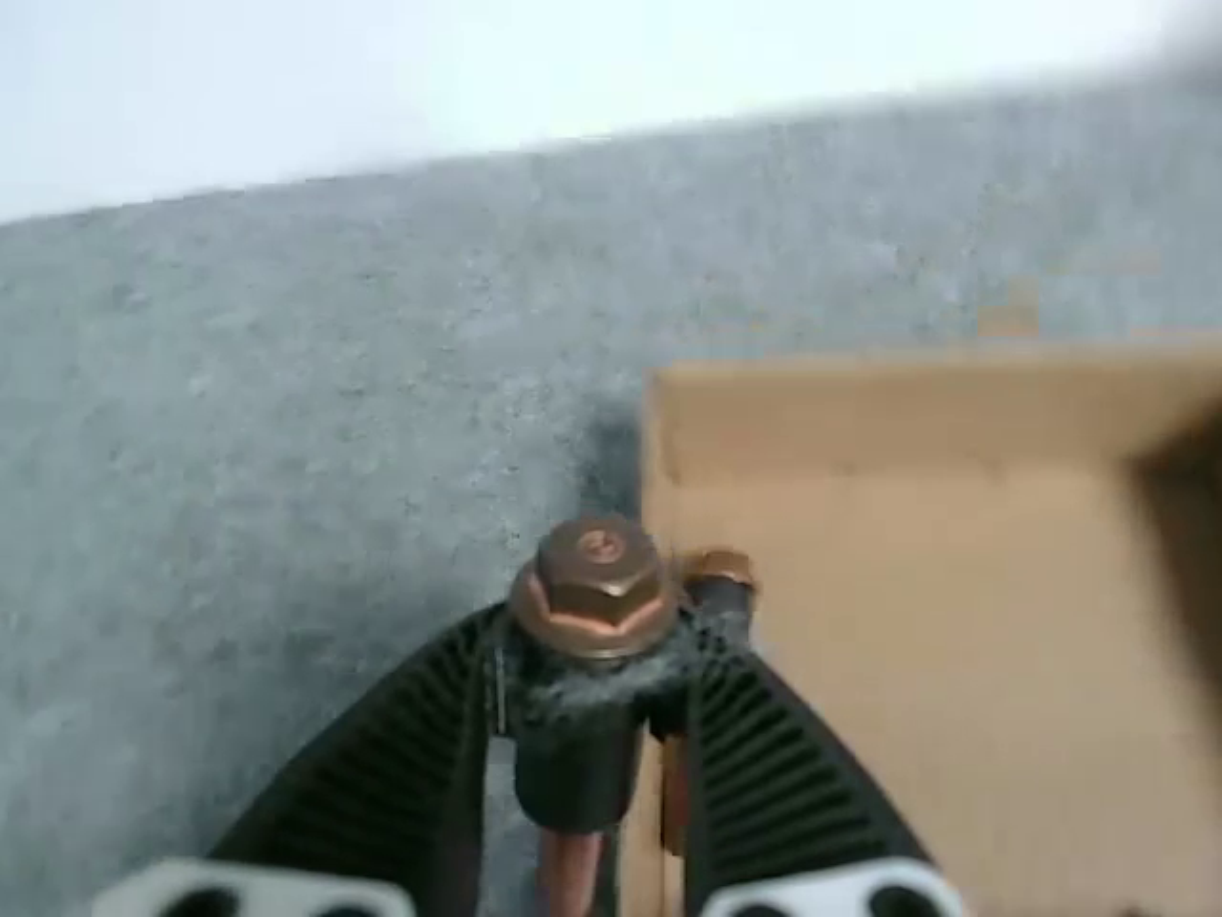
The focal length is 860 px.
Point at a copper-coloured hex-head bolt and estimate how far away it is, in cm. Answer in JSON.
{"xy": [596, 597], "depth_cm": 10.2}
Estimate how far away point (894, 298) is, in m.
0.288
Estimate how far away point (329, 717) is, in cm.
22.9
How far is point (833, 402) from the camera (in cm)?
22.0
